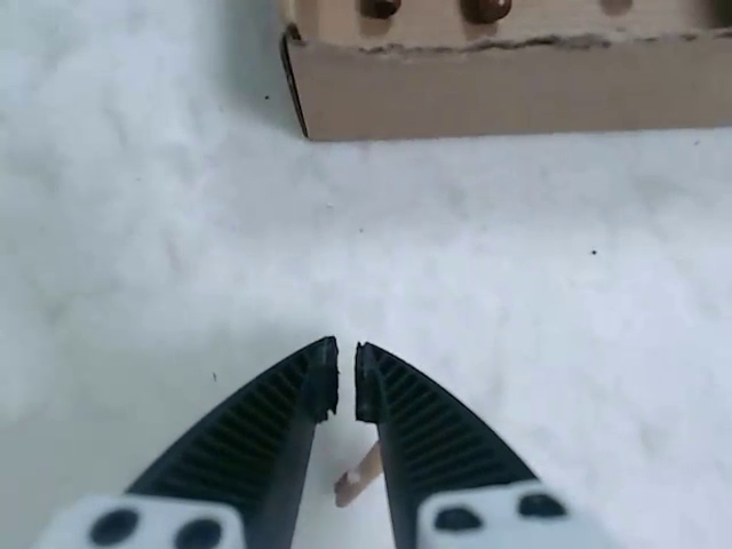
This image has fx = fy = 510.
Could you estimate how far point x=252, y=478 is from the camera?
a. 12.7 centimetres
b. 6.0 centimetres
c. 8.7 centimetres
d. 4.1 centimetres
c. 8.7 centimetres

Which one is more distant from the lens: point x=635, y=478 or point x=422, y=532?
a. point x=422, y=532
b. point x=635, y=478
b. point x=635, y=478

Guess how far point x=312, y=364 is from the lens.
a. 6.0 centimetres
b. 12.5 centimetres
b. 12.5 centimetres

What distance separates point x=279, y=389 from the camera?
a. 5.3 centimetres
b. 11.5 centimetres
b. 11.5 centimetres

